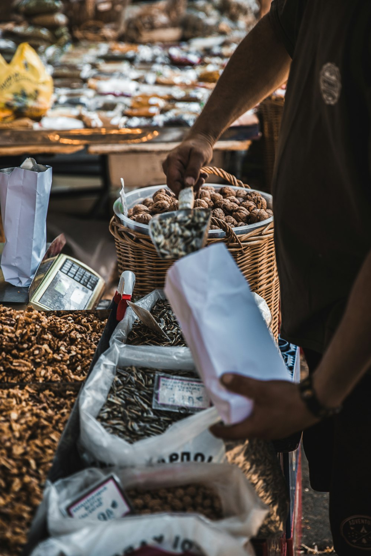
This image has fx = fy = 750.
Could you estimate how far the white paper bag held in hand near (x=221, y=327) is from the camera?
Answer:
The white paper bag held in hand near (x=221, y=327) has a depth from the camera of 1.17 meters.
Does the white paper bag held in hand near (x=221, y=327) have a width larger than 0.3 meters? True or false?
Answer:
false
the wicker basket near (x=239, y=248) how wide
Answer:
The wicker basket near (x=239, y=248) has a width of 0.36 meters.
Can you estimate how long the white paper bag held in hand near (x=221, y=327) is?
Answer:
From one end to the other, the white paper bag held in hand near (x=221, y=327) is roughly 0.26 meters.
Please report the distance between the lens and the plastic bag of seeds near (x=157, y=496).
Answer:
From the viewpoint of this photo, the plastic bag of seeds near (x=157, y=496) is 1.24 meters away.
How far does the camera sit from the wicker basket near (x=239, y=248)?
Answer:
From the viewpoint of this photo, the wicker basket near (x=239, y=248) is 1.62 meters away.
